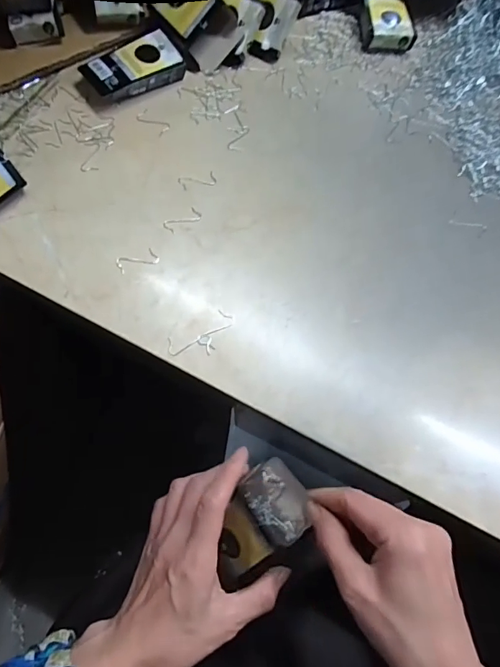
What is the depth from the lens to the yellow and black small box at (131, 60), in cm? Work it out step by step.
Opposite edges: (94, 90), (179, 50)
Real size parallel to the image plane ~ 9.5 cm
Apparent size = sqrt((179 - 94)**2 + (90 - 50)**2) = 94 px
Focal length ~ 430 px
Depth = focal length * real size / apparent size = 430 * 9.5 / 94 = 43.5 cm
